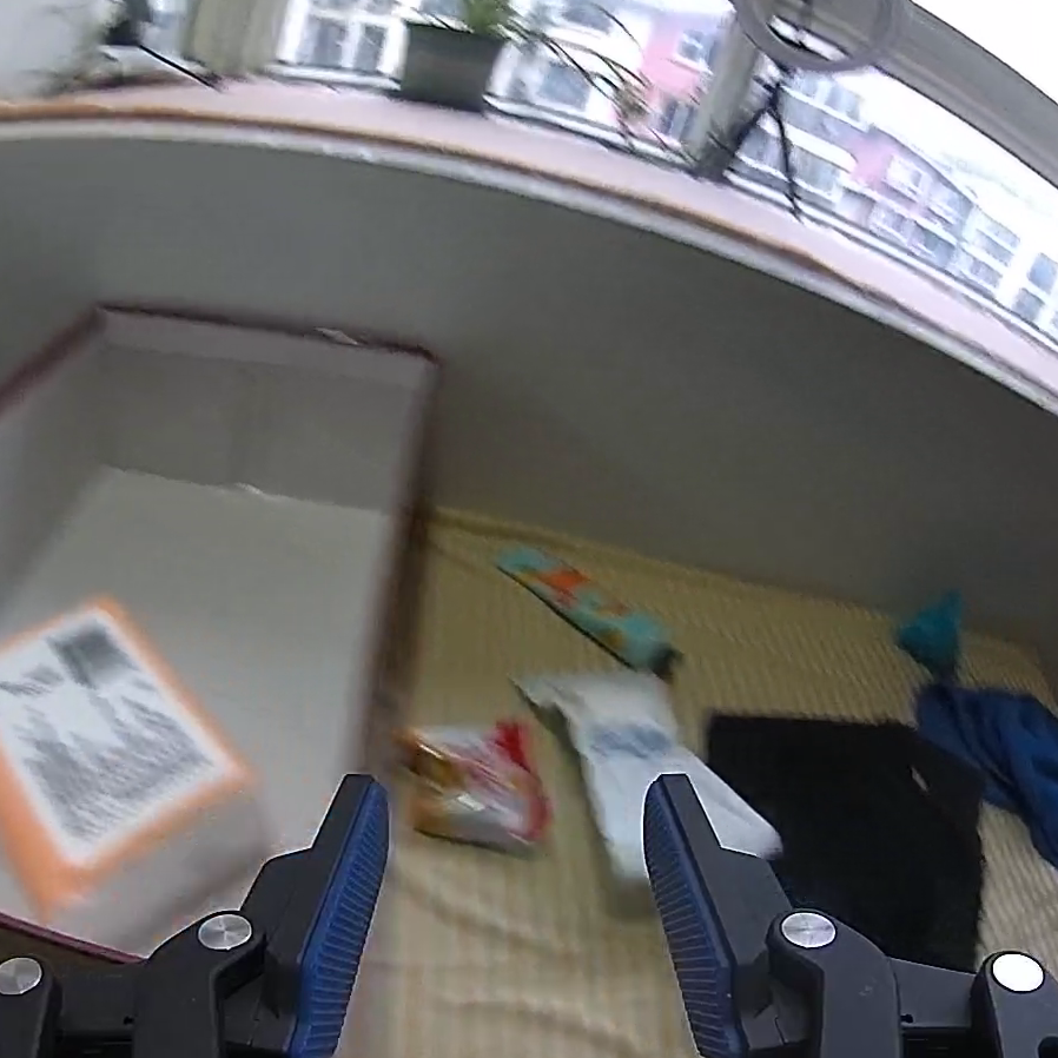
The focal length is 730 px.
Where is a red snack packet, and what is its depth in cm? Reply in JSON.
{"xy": [473, 784], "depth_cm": 27.5}
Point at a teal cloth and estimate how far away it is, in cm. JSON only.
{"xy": [932, 630], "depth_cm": 42.6}
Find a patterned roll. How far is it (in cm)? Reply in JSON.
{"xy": [590, 607], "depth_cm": 37.7}
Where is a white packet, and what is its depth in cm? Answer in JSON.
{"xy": [637, 754], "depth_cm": 29.6}
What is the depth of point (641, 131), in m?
0.831
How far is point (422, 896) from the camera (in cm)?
24.8
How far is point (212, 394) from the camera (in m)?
0.351
